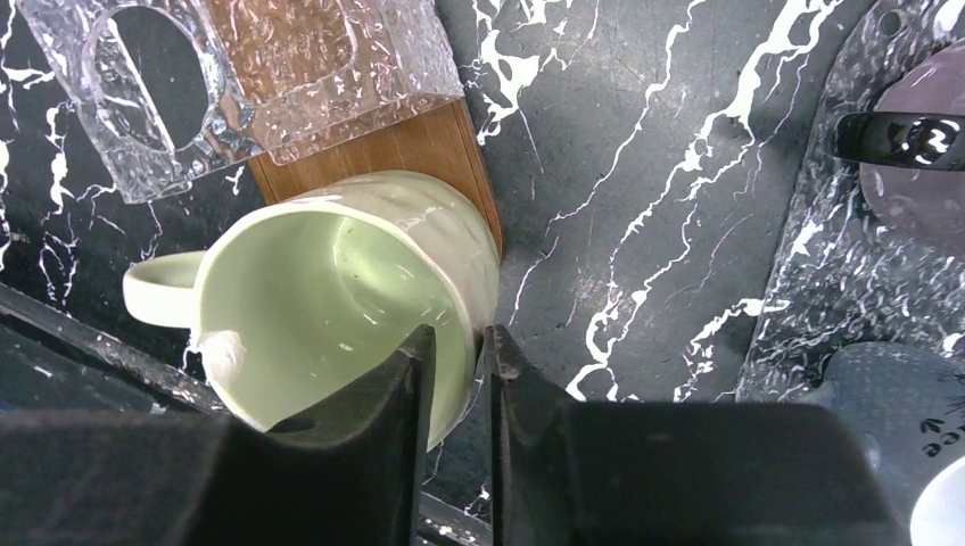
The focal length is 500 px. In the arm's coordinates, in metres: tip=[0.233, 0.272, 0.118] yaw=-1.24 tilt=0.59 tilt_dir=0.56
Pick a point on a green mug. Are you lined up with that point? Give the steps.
Green mug: pixel (329, 283)
Where the gripper would land: (495, 251)
Error right in the picture: about -0.061 m
Error up in the picture: about 0.000 m
Picture right, in the arm's axes = (cos(yaw), sin(yaw)) = (cos(-1.24), sin(-1.24)) = (0.325, -0.946)
Picture up, in the arm's axes = (-sin(yaw), cos(yaw)) = (0.946, 0.325)
Move = error right * picture right + error up * picture up = -0.061 * (0.325, -0.946) + 0.000 * (0.946, 0.325) = (-0.020, 0.058) m
Goal = tip + move = (0.233, 0.272) + (-0.020, 0.058) = (0.213, 0.330) m
Length of the move = sqrt((-0.020)^2 + 0.058^2) = 0.061 m
Lined up (within 0.02 m)? 0.061 >= 0.02, so no
